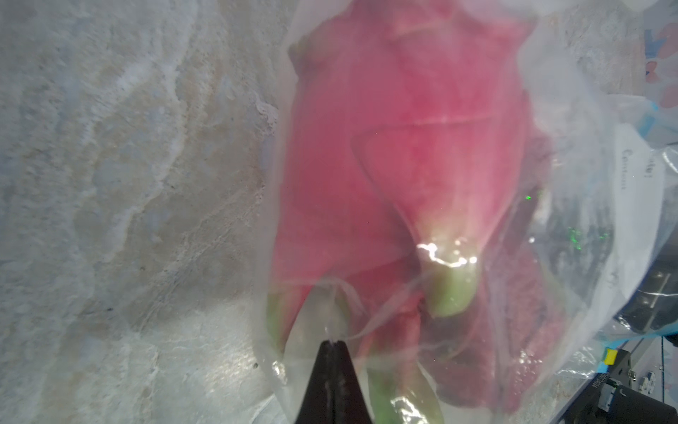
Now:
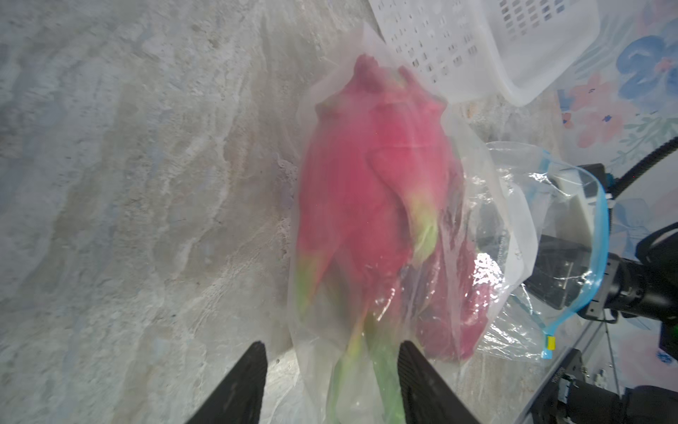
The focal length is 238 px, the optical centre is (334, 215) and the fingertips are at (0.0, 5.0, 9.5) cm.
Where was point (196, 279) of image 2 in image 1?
[140, 263]
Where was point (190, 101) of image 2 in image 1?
[120, 8]
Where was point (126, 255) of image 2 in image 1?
[33, 228]
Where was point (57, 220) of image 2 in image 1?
out of view
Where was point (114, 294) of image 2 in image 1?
[18, 281]
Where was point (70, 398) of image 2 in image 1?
out of view
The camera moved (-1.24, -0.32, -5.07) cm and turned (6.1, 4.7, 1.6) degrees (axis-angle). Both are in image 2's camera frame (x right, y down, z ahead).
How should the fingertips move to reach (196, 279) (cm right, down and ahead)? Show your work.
Match in image 1: (140, 263)
Lens distortion: small
Without the rotation = (140, 263) rotated by (-6.1, -4.7, -1.6) degrees = (100, 301)
Parallax in x = 100 - 196 = -96 px
Pixels from centre = 100 - 334 = -234 px
Depth = (focal length · move right - pixels from centre · move ahead) / parallax = (238 · (-1.24) - (-234) · (-5.07)) / (-96) = (-295.12 - 1186.38) / (-96) = -1481.5 / (-96) = 15.4 cm
Right of the camera ≈ -8.9 cm
Down from the camera ≈ 3.9 cm
Offset = (right, down, depth) - fingertips = (-8.9, 3.9, 15.4) - (0.0, 5.0, 9.5) = (-8.9, -1.1, 5.9) cm
Is that point where the fingertips would close? no
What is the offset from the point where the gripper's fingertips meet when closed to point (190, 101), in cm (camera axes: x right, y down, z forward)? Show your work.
Match in image 1: (120, 8)
Lens distortion: small
Without the rotation = (120, 8) rotated by (-6.1, -4.7, -1.6) degrees = (97, 41)
Parallax in x = 97 - 190 = -93 px
Pixels from centre = 97 - 334 = -237 px
Depth = (focal length · move right - pixels from centre · move ahead) / parallax = (238 · (-1.24) - (-237) · (-5.07)) / (-93) = (-295.12 - 1201.59) / (-93) = -1496.71 / (-93) = 16.1 cm
Right of the camera ≈ -9.8 cm
Down from the camera ≈ -7.2 cm
Offset = (right, down, depth) - fingertips = (-9.8, -7.2, 16.1) - (0.0, 5.0, 9.5) = (-9.8, -12.2, 6.6) cm
Is that point where the fingertips would close? no
